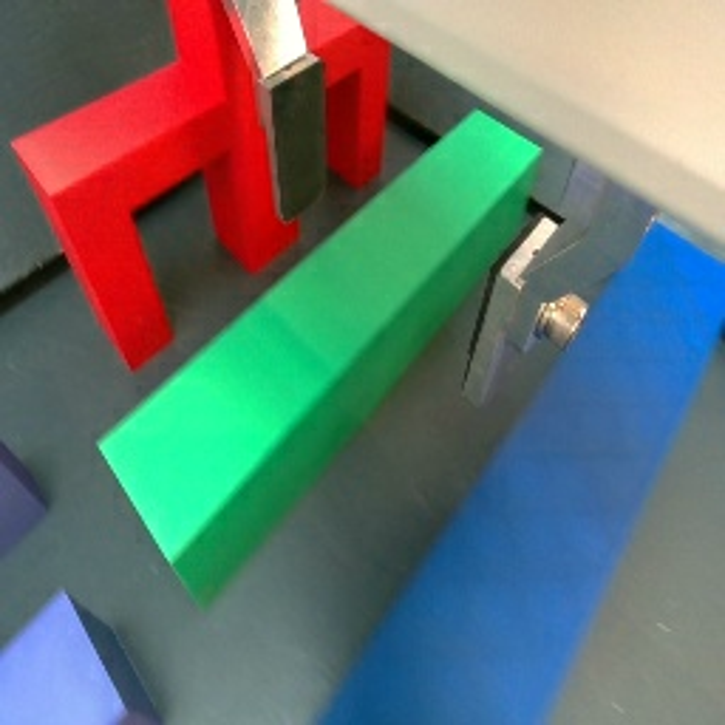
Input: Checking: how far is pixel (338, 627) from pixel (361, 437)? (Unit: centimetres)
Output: About 5.4 cm
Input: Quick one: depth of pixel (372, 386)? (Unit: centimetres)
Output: About 16.9 cm
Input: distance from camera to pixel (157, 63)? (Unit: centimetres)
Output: About 23.1 cm
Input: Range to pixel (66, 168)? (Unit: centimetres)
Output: About 13.8 cm
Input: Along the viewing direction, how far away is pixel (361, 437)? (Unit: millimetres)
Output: About 174 mm
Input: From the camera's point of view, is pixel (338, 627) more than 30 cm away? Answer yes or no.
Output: No
